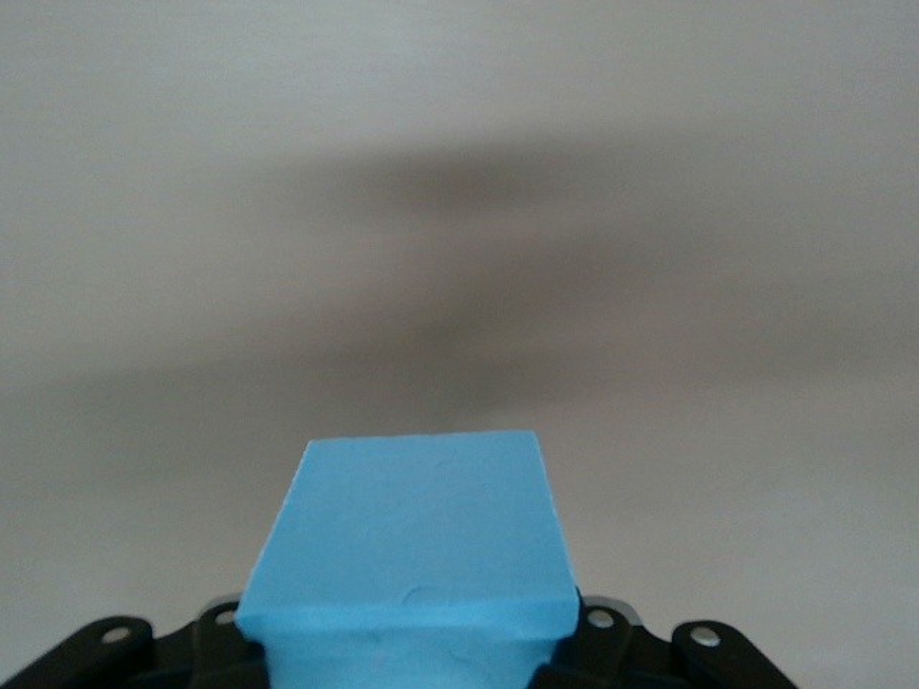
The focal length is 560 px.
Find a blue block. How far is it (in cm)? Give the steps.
Position in the image: (412, 567)
Endpoints: (259, 559), (567, 559)
Apparent span = 567 − 259 = 308 px
Real span ≈ 5.9 cm
Depth = focal length × real span / apparent span = 560 × 5.9 / 308 = 10.7 cm
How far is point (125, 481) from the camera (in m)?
0.324
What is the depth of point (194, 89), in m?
0.234
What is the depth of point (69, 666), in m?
0.098
